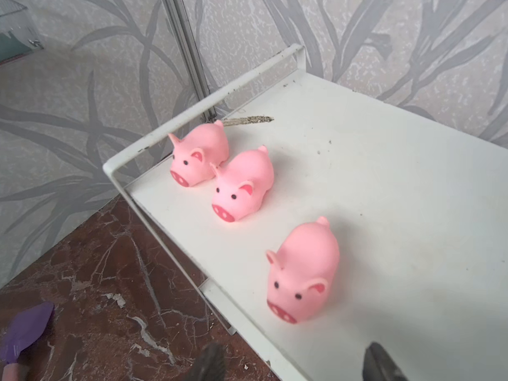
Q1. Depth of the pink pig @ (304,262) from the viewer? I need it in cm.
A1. 13.2 cm.

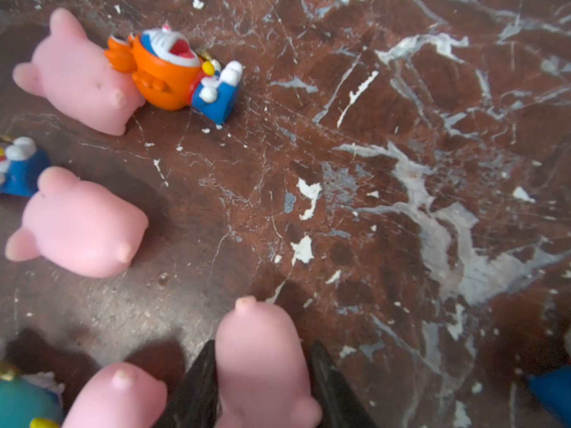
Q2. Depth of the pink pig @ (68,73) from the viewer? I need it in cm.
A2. 9.5 cm.

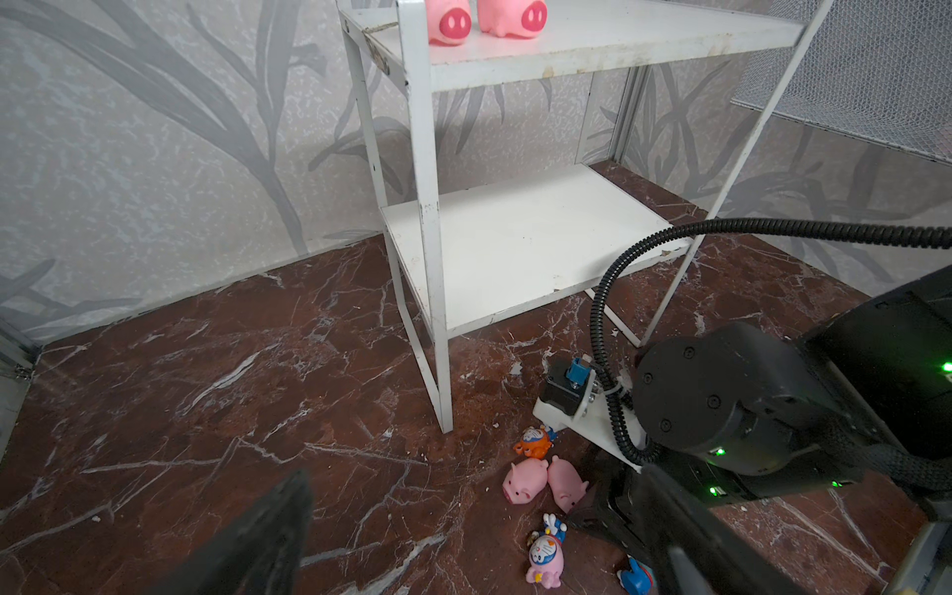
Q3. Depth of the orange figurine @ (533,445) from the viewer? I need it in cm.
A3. 34.8 cm.

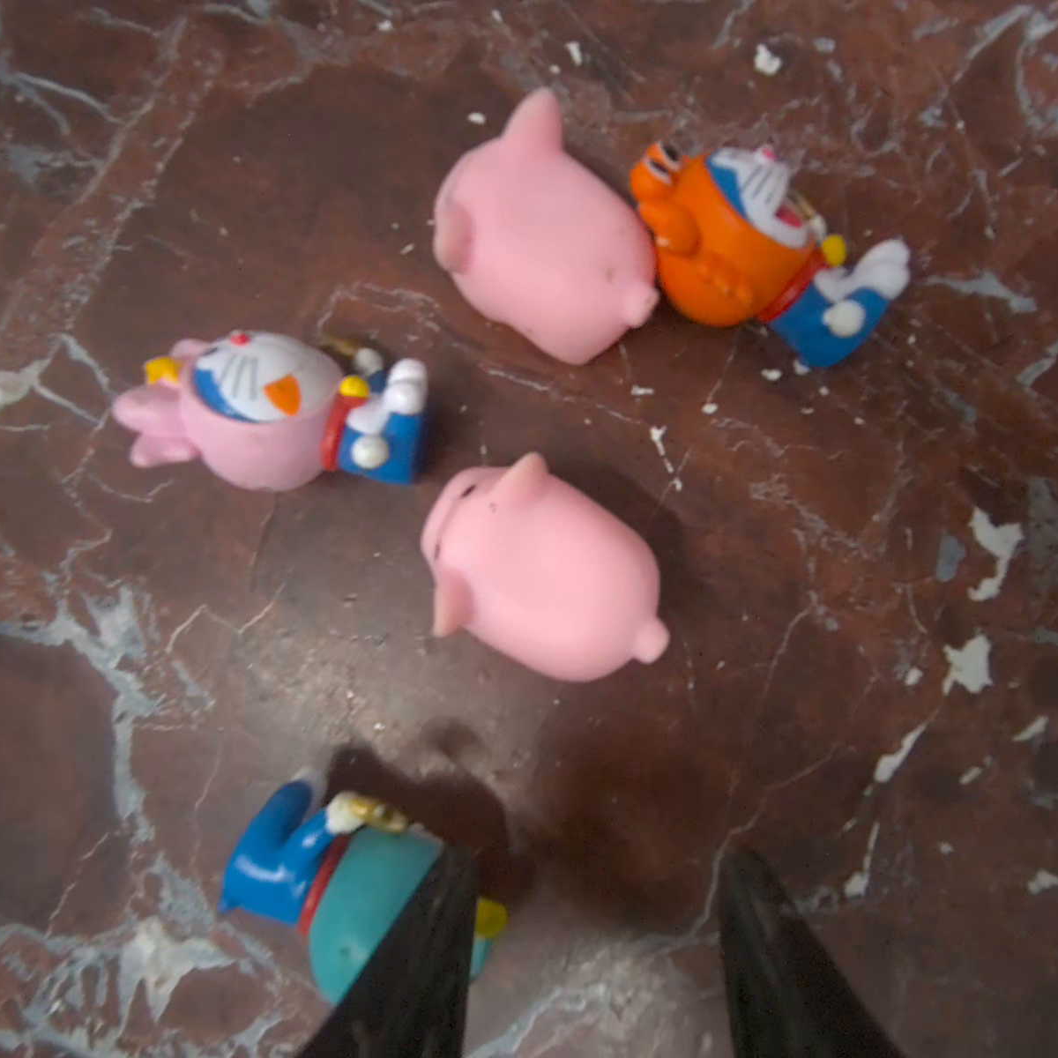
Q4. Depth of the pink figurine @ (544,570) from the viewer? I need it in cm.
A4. 10.2 cm.

